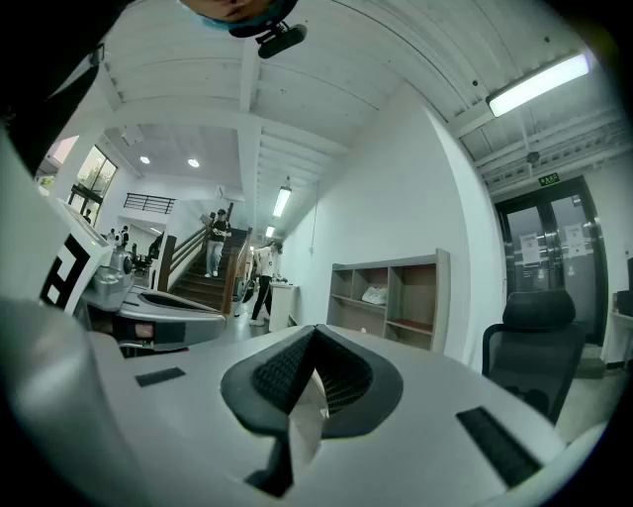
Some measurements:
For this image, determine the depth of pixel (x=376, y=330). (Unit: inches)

Approximately 33.9in.

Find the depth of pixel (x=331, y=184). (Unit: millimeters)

Depth: 2040mm.

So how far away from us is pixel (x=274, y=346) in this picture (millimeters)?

Somewhere near 73mm.

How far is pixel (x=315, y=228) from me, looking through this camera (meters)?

Around 2.372m.

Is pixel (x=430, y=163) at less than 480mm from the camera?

no

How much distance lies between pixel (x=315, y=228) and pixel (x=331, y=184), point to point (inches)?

About 28.4in, straight-line.

